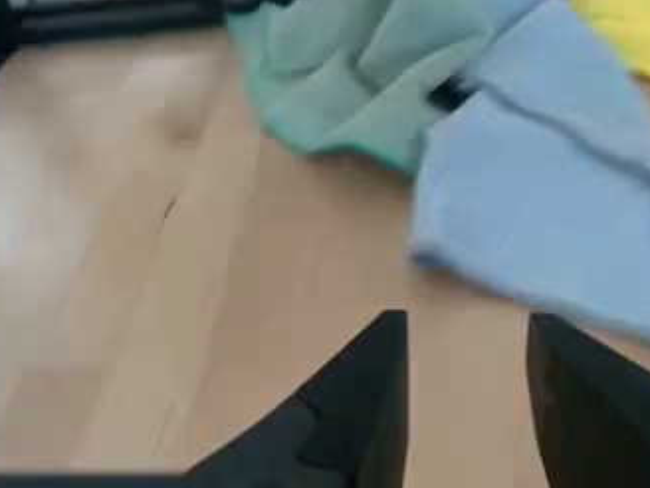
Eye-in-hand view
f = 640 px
The camera is separated from the surface at (474, 108) by 40.3 cm.
The camera is separated from the surface at (367, 229) by 38.6 cm.
The camera is separated from the surface at (613, 479) by 6.8 cm.
The camera is separated from the surface at (405, 76) by 44.7 cm.
The camera is separated from the surface at (433, 88) by 43.4 cm.
The camera is separated from the surface at (246, 90) by 55.1 cm.
